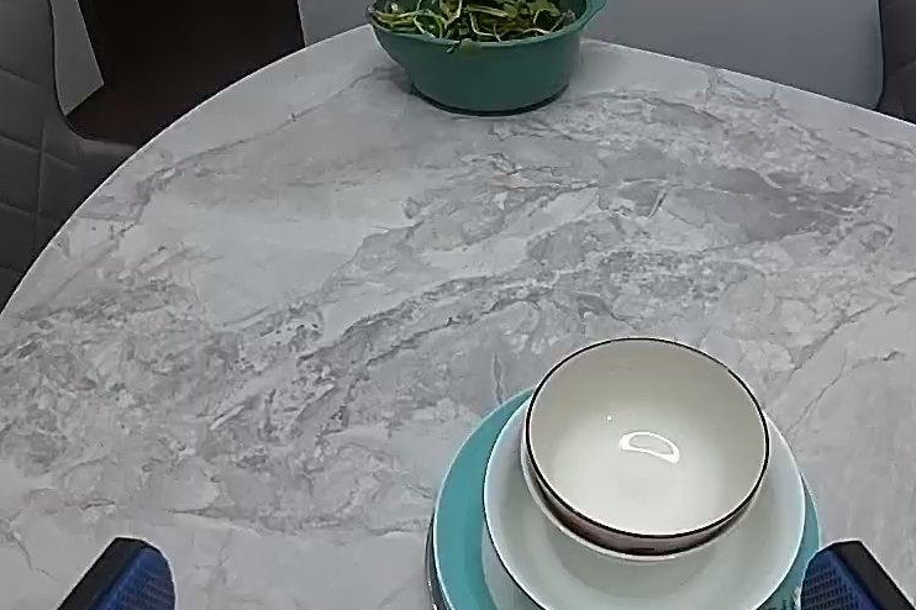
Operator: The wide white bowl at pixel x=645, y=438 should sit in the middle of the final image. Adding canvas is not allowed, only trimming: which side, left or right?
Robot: left
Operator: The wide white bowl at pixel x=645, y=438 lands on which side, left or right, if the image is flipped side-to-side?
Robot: left
